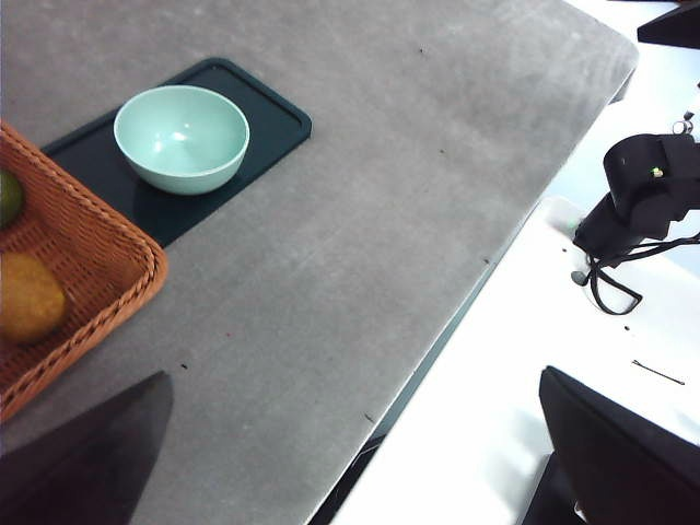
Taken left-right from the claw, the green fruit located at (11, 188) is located 0.287 m to the left.
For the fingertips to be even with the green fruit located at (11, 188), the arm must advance 0.301 m.
